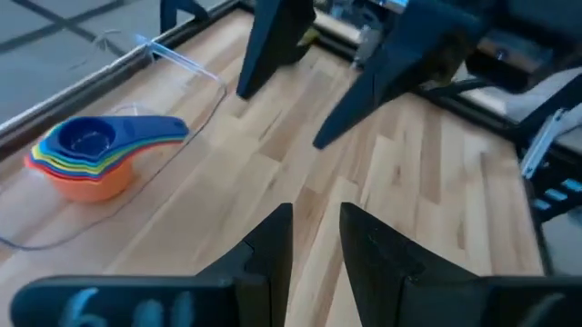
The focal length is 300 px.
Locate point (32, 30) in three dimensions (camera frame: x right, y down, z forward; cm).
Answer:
(-149.0, -77.7, 167.1)

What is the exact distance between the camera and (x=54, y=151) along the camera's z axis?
27.8 centimetres

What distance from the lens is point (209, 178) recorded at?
0.397m

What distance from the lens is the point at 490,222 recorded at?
1.659 ft

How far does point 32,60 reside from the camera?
5.055 ft

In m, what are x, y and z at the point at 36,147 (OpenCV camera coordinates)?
(-0.245, -0.018, 0.278)

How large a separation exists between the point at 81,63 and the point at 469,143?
1.923 metres

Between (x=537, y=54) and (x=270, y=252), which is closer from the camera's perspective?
(x=270, y=252)

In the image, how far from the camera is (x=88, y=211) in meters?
0.327

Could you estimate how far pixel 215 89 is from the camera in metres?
0.508

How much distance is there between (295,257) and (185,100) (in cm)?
30.0

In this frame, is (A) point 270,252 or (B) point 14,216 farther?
(B) point 14,216

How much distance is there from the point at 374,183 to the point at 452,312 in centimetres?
44.8

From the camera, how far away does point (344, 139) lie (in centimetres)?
52.7

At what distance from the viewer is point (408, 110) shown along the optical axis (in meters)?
0.650

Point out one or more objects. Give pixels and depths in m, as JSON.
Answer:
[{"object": "measuring cups", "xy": [86, 158], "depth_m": 0.285}]

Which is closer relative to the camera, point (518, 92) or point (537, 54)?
point (537, 54)

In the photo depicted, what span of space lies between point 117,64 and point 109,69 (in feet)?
0.049
